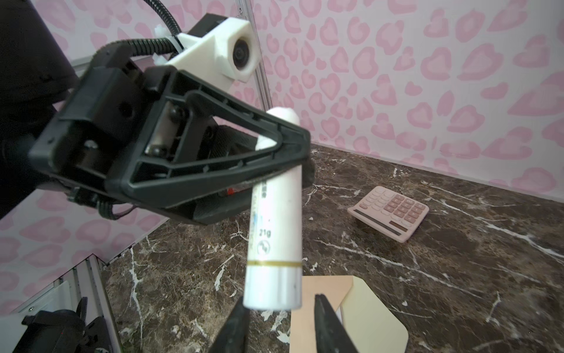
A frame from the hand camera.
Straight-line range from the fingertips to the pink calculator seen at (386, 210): 41 centimetres.
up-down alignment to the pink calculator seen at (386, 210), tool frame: 17 centimetres down.
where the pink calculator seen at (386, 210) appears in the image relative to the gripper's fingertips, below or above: Above.
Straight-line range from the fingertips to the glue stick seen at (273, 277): 2 centimetres.
